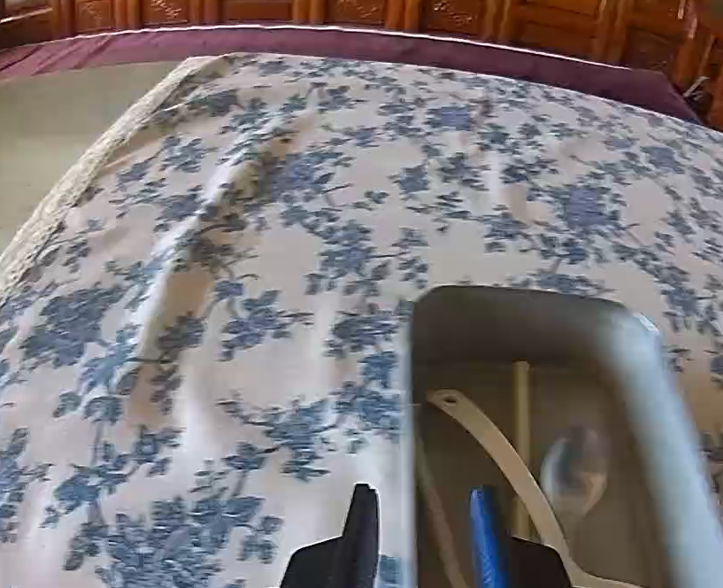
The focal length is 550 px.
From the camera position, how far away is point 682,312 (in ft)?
1.08

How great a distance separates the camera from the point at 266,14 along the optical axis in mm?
1190

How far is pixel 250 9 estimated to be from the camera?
118.7cm

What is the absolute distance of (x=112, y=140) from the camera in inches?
18.23

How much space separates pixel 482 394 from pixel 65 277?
0.28 metres

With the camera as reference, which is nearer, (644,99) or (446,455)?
(446,455)

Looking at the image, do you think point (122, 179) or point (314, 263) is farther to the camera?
point (122, 179)

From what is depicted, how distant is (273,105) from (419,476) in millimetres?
412

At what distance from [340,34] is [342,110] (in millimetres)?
704

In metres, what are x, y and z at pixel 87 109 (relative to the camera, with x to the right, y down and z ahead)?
(-0.309, -0.213, 0.532)

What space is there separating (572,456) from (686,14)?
1312 millimetres

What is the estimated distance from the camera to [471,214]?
39.0cm

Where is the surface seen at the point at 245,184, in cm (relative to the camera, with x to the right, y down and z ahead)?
(-8.8, -8.3, 39.9)

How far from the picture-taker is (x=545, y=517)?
0.21 meters

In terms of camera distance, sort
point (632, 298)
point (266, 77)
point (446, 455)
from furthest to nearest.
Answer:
point (266, 77) > point (632, 298) > point (446, 455)

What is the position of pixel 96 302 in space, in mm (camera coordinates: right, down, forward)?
(-164, 1, 310)

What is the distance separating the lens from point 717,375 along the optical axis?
0.940 feet

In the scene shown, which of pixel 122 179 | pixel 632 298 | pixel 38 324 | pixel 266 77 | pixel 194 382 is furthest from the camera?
pixel 266 77

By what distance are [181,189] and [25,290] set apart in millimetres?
142

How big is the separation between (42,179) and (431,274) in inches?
14.03

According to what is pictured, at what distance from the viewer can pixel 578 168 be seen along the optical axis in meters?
0.46

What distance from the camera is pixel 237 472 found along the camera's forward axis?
0.758 feet
